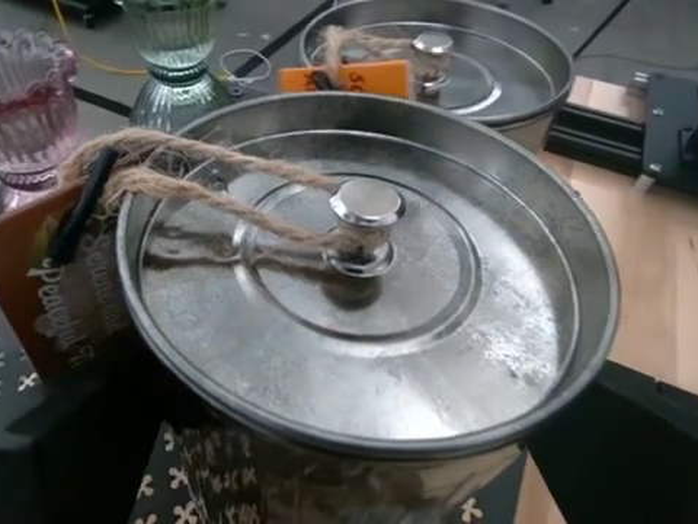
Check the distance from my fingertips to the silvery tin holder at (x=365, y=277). The gap between the jaw tips and the silvery tin holder at (x=365, y=277) is about 1.1 inches.
